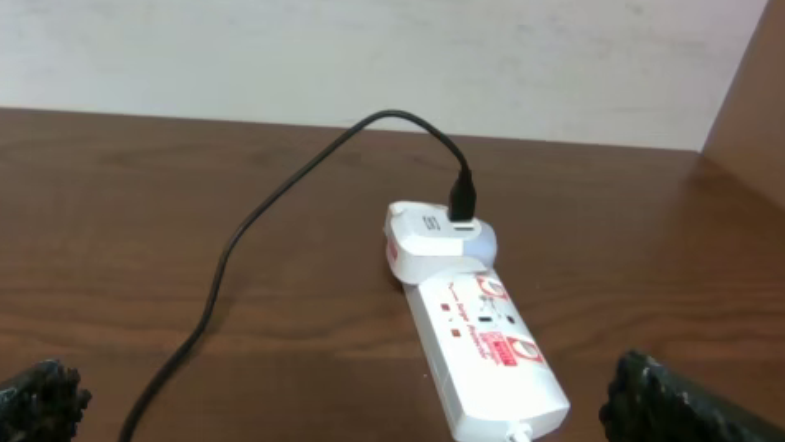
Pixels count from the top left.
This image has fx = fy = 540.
**Question:** How long is a straight line from the fingertips to the white adapter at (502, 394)? Answer in a sentence.
**Answer:** It's 21.2 cm.

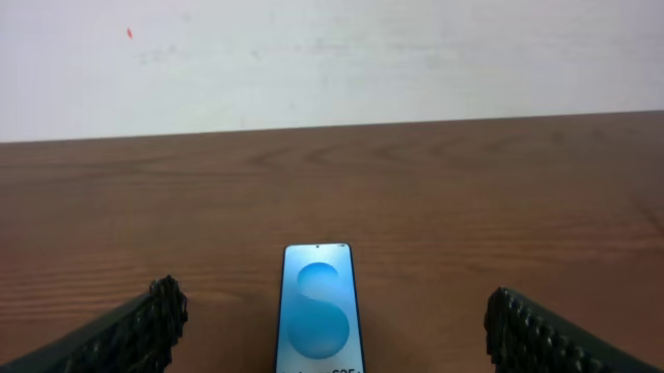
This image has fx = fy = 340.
**Question:** How long is a straight line from the fingertips to the phone? Answer in a sentence.
**Answer:** It's 22.1 cm.

